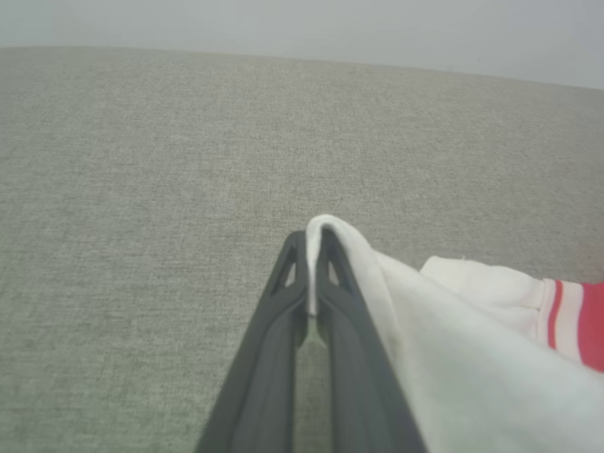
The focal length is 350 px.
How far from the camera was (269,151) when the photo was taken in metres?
0.22

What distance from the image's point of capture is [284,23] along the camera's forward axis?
48.8cm

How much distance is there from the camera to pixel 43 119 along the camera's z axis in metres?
0.23

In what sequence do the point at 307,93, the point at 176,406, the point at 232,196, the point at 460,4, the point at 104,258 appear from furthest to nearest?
the point at 460,4 → the point at 307,93 → the point at 232,196 → the point at 104,258 → the point at 176,406

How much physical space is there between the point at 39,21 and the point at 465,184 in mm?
609

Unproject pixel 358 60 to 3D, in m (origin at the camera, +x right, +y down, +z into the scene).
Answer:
(0.088, -0.258, 0.524)

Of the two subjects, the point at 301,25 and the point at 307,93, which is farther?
the point at 301,25

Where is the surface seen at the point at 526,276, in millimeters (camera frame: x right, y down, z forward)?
(107, 24, 157)

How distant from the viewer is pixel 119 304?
0.477 feet

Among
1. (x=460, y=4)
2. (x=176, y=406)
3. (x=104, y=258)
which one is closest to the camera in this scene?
(x=176, y=406)

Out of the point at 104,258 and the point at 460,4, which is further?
the point at 460,4

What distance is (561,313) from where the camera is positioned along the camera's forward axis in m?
0.14

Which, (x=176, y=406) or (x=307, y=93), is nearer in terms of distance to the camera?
(x=176, y=406)

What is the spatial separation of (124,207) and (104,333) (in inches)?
2.67

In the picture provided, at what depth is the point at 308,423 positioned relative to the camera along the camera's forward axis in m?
0.12

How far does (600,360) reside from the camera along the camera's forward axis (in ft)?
0.43

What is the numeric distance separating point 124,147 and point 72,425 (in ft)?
0.50

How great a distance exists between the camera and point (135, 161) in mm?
205

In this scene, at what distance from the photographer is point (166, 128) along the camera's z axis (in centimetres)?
23.1

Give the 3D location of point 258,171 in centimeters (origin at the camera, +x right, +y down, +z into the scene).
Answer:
(-2.5, -3.3, 20.4)

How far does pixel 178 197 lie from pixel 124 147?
0.06 m

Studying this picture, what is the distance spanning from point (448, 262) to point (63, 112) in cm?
26.3

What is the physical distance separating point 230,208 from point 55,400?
0.339 feet
